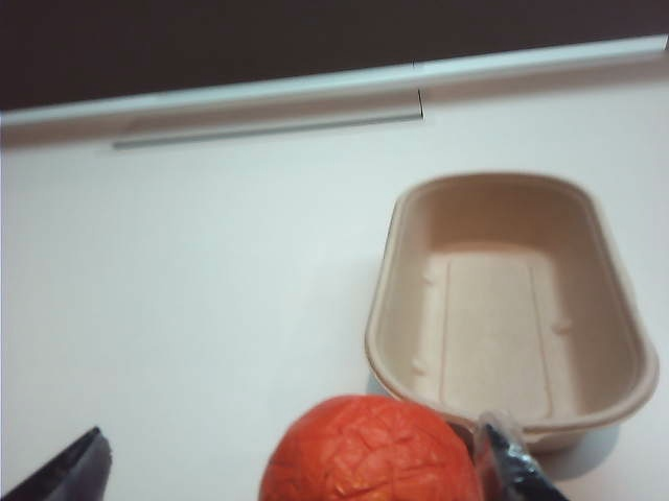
Query: In this wrist-cam shot, is the lunchbox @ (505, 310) on the left or the right side of the fingers? Reply in plain English.
Result: Right, judging by the image.
Query: How far forward of the tool tip is the lunchbox, along the tool axis (m)? Reply in plain English.
Result: The lunchbox is 0.154 meters ahead.
